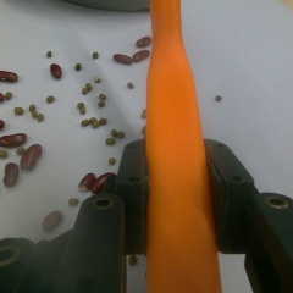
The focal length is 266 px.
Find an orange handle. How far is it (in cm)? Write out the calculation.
Pixel: (176, 152)
Edges: (145, 148), (204, 145)
Size in the image = sqrt((204 - 145)^2 + (148 - 145)^2) = 59 px
Actual size ≈ 2.0 cm
Depth = focal length * actual size / size in the image = 266 * 2.0 / 59 = 9.0 cm
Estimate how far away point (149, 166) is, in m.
0.089
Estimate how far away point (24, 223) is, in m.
0.135
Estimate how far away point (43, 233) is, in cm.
13.4
